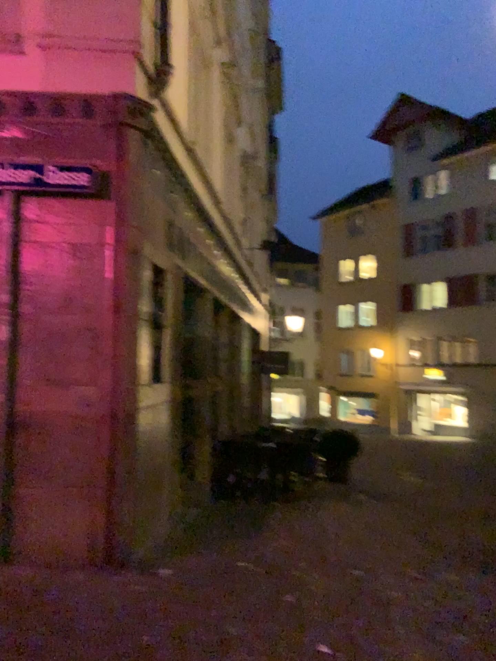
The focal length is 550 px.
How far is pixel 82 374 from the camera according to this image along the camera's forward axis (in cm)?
400

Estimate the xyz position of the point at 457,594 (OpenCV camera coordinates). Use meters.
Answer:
(1.39, 1.78, 3.62)

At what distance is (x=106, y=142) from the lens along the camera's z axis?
412cm

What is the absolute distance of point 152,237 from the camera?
424cm

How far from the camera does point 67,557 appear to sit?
381 cm

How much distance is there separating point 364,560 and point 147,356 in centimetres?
220

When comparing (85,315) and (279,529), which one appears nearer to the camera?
(85,315)

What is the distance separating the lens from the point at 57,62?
4180mm

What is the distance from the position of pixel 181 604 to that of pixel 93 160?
307 centimetres

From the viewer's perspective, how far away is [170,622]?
288cm

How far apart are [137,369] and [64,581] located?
1454 mm

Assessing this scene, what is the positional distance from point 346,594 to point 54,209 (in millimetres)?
3340

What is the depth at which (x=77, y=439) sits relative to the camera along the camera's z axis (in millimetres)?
3947

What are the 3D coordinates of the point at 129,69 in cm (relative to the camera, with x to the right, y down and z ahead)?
(-92, -198, 429)

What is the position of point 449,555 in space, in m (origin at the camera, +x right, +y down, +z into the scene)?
(1.53, 1.75, 4.14)

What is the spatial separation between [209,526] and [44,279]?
2.41 m

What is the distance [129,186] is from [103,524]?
2492mm

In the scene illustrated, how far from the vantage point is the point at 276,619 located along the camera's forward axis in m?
3.01

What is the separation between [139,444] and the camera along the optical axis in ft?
13.2
